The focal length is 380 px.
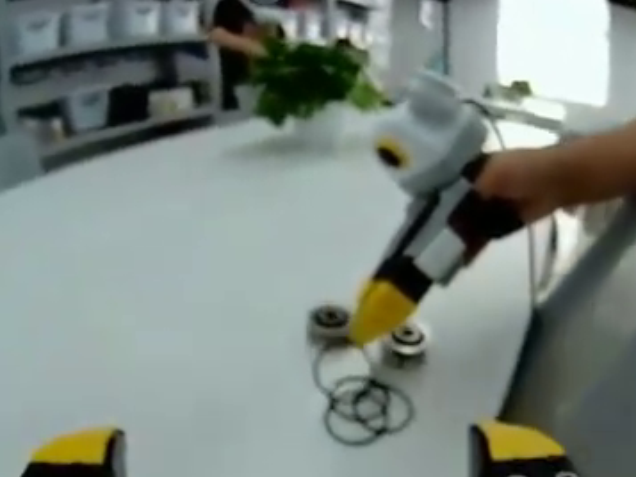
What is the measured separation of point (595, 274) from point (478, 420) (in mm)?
190

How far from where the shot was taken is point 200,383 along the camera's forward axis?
10.72 inches

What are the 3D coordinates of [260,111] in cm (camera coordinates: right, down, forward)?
(-14.3, -33.0, 93.6)

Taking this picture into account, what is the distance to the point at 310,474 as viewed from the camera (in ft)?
0.67

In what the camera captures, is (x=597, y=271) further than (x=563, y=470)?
Yes

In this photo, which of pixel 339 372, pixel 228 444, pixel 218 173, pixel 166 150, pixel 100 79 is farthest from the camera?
pixel 100 79

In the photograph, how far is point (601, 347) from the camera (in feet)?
0.75

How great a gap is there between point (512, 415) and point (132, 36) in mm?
2394

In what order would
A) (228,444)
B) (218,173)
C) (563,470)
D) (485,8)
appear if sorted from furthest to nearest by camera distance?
(485,8)
(218,173)
(228,444)
(563,470)

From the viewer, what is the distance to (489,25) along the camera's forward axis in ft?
13.72

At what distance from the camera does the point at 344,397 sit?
0.869 ft

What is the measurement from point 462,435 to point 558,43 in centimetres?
530.6

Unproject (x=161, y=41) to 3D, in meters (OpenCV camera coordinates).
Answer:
(-0.937, -1.232, 1.974)

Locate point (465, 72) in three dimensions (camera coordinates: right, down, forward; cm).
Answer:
(205.3, -228.7, 458.6)

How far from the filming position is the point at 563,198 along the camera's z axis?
0.862 ft

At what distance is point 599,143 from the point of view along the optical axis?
252mm

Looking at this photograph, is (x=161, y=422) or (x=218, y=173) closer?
(x=161, y=422)

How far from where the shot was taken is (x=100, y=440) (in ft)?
0.28

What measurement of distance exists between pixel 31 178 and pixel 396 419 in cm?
126.2

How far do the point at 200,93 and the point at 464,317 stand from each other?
9.724 ft

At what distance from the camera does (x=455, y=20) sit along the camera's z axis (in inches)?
174.78

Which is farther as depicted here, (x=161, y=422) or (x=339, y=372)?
(x=339, y=372)

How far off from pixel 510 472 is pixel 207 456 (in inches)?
7.99
